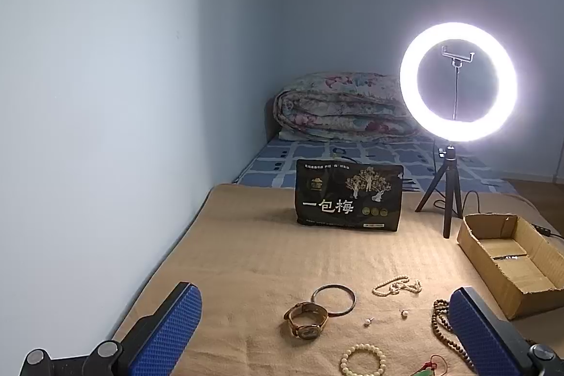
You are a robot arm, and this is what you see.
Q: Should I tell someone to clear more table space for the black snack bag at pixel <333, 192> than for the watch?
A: yes
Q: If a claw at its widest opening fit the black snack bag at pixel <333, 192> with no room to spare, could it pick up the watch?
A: yes
